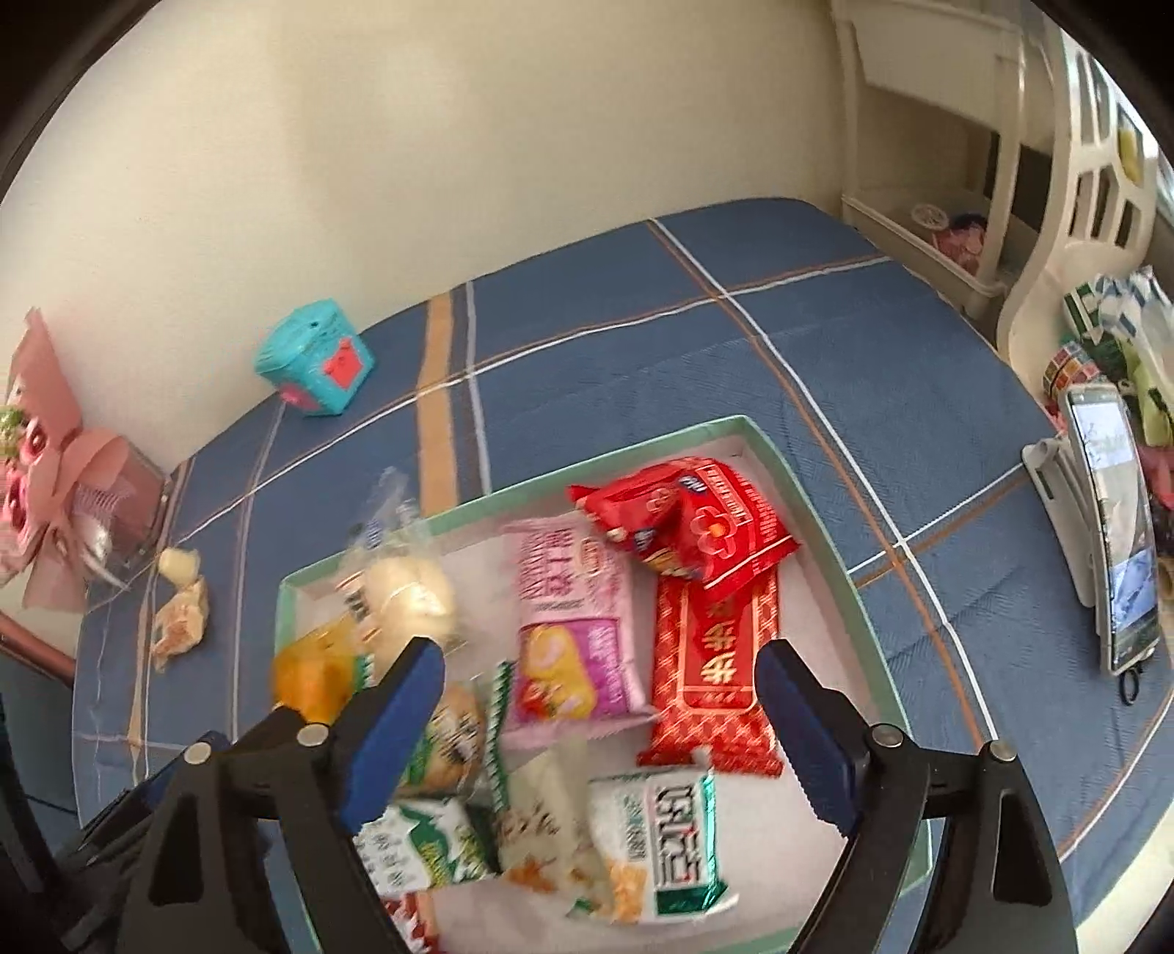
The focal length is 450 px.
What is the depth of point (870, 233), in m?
0.360
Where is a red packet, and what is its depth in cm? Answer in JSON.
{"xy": [682, 521], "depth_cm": 16.4}
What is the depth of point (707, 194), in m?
0.384
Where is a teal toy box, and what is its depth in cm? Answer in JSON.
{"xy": [316, 360], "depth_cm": 30.9}
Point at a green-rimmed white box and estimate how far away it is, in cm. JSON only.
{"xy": [803, 519], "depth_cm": 18.9}
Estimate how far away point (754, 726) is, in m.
0.159
